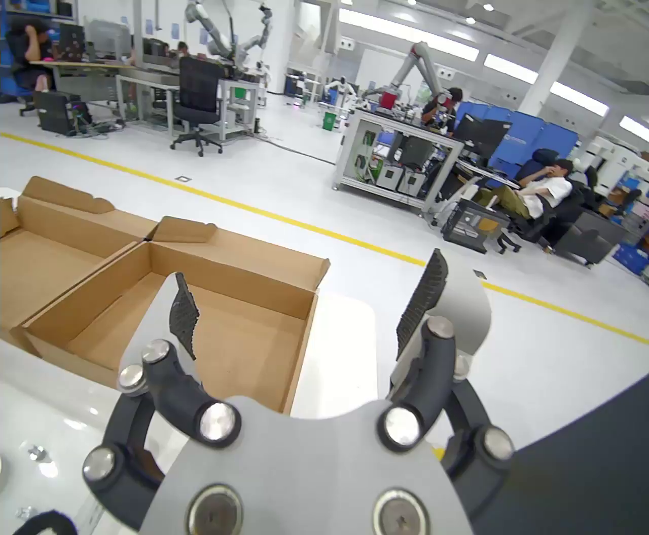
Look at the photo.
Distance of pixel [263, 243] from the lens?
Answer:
663 mm
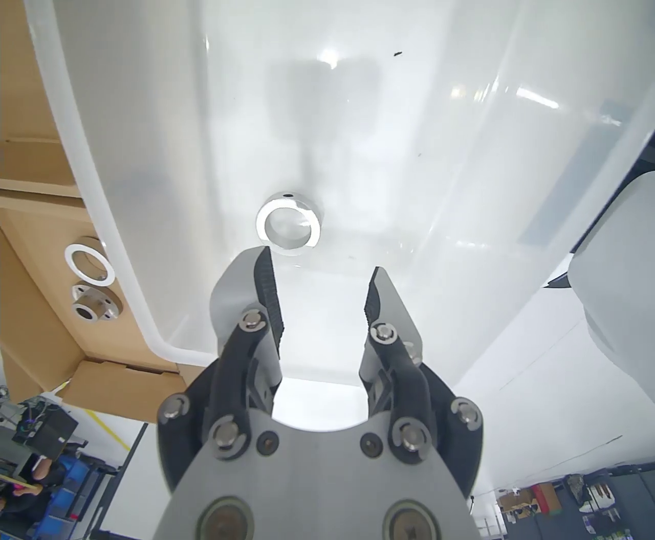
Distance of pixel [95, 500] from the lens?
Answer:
3593 mm
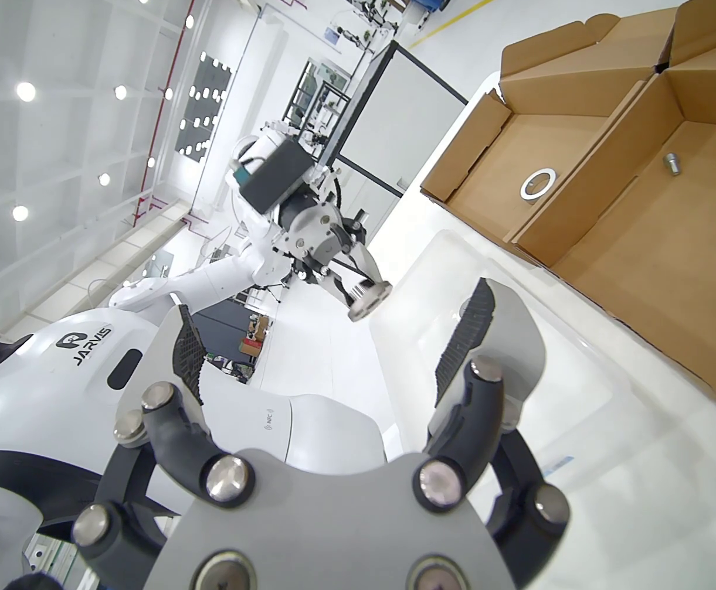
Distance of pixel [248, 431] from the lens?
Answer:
416 mm
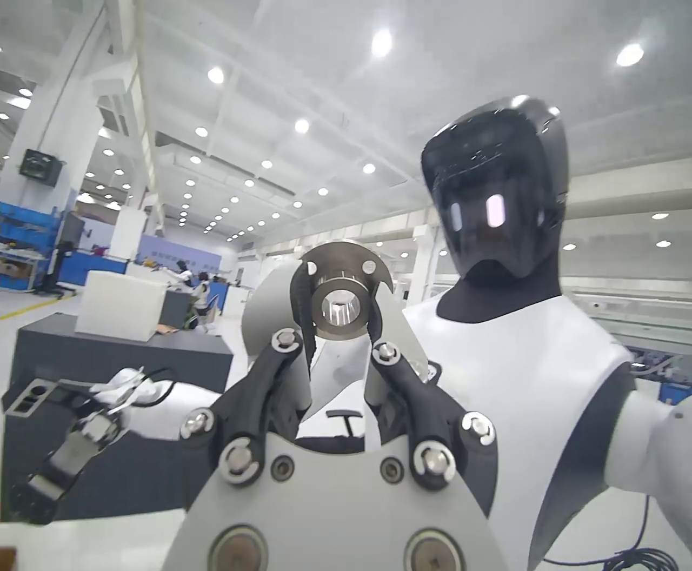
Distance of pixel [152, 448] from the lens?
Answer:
995 mm
